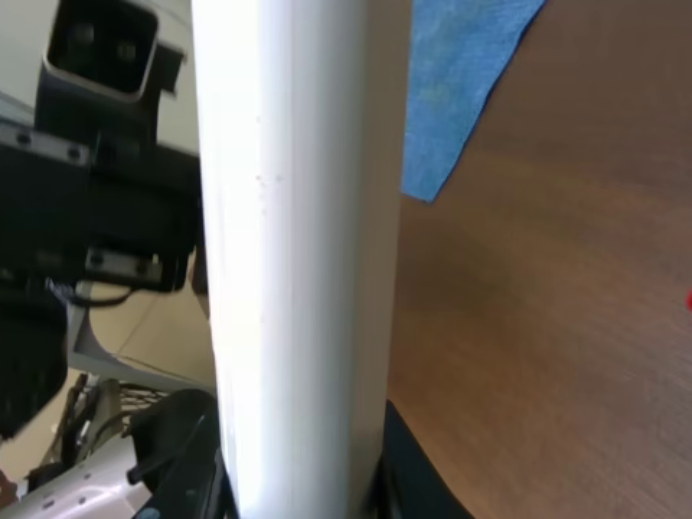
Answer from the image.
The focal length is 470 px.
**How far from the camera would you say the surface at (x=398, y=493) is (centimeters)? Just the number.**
7.0

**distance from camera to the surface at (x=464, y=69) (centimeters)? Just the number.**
48.3

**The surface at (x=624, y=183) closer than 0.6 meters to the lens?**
Yes.

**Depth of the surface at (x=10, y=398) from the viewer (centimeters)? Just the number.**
23.3

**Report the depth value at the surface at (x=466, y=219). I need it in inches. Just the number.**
16.4

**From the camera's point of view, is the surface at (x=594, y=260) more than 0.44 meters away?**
No.

